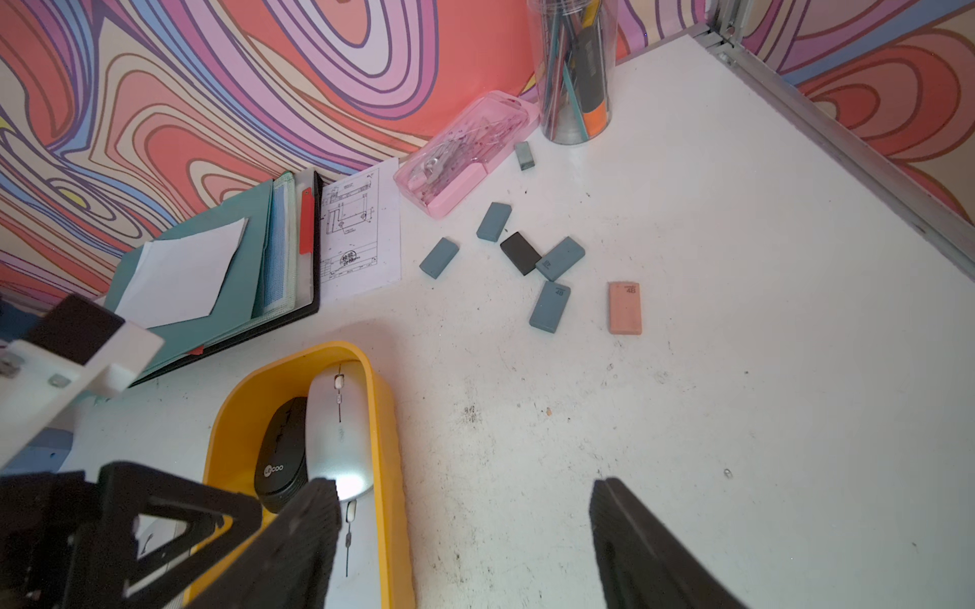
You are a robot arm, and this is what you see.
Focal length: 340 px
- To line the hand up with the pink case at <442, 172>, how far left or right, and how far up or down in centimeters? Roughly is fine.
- 4 cm to the left and 3 cm up in the gripper's own frame.
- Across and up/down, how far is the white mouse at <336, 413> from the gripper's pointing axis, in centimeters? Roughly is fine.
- In gripper coordinates, pointing the fingers straight at the white mouse at <336, 413> calls for a shift of 12 cm to the left and 12 cm down.
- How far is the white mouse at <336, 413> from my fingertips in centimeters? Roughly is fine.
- About 24 cm.
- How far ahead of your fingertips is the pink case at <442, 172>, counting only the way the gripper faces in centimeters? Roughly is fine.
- Approx. 42 cm.
